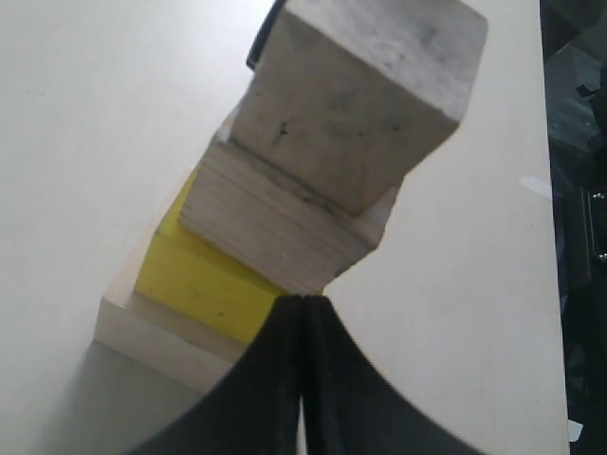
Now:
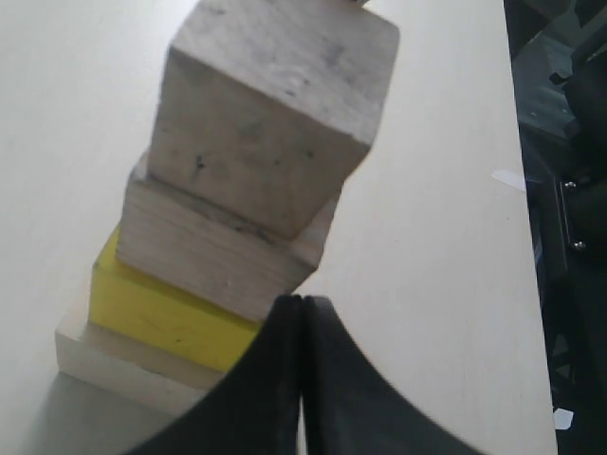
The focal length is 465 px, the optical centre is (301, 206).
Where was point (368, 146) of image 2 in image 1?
[456, 123]
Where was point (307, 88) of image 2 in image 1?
[403, 63]
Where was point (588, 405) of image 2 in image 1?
[601, 417]
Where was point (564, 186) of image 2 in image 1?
[592, 197]
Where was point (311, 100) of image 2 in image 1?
[406, 74]
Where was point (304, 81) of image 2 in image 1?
[401, 55]
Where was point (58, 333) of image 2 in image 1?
[105, 299]
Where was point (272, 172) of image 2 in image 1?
[353, 144]
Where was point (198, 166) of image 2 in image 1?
[281, 132]
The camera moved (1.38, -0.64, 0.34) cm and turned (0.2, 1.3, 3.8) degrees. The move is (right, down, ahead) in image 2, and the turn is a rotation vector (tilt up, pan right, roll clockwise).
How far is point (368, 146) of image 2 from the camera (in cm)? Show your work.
In image 1: (456, 123)
Lens distortion: small
Corrected for the turn = (456, 123) rotated by (-0.2, -1.3, -3.8) degrees = (439, 116)
Parallax in x = 439 - 368 = 71 px
Pixels from centre = 439 - 301 = 138 px
Depth = (focal length * move right - pixels from centre * move ahead) / parallax = (465 * 1.38 - 138 * 0.34) / 71 = (641.7 - 46.92) / 71 = 594.78 / 71 = 8.4 cm
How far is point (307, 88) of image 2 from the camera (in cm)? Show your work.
In image 1: (403, 63)
Lens distortion: small
Corrected for the turn = (403, 63) rotated by (-0.2, -1.3, -3.8) degrees = (382, 59)
Parallax in x = 382 - 307 = 75 px
Pixels from centre = 382 - 301 = 81 px
Depth = (focal length * move right - pixels from centre * move ahead) / parallax = (465 * 1.38 - 81 * 0.34) / 75 = (641.7 - 27.54) / 75 = 614.16 / 75 = 8.2 cm
